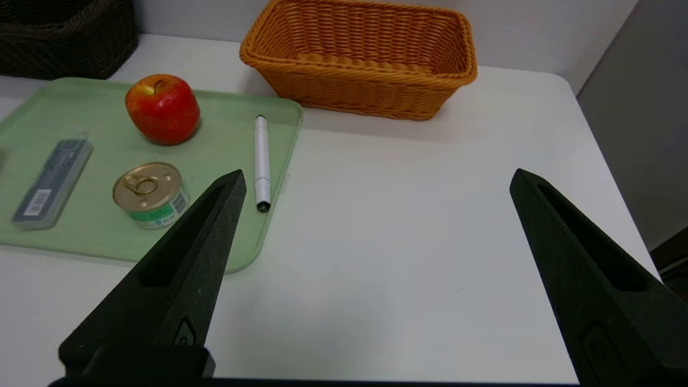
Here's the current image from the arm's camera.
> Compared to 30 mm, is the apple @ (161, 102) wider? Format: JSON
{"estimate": true}
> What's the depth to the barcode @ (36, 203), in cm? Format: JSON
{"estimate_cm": 35.9}
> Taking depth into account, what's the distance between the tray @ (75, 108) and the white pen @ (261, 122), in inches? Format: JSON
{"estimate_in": 10.5}
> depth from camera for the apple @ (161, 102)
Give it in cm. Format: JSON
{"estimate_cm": 38.8}
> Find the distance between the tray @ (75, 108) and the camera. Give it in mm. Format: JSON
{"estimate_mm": 474}
